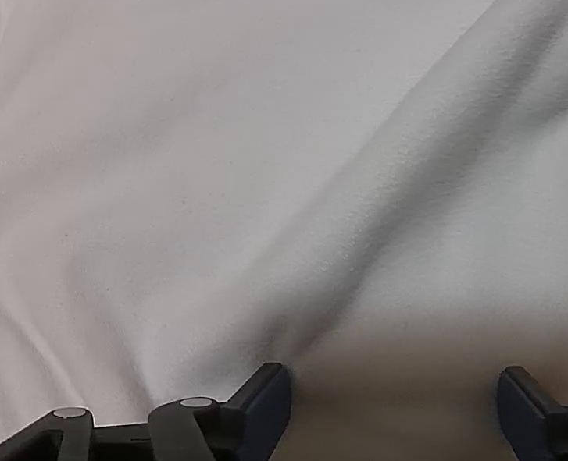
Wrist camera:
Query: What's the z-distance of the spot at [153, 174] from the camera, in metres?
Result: 0.188m
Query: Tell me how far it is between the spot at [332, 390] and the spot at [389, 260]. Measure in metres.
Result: 0.041m
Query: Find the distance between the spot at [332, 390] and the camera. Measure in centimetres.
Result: 15.9cm
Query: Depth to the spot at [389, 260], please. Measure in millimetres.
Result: 164mm
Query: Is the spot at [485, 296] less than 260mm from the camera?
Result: yes
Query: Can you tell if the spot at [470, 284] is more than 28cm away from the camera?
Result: no
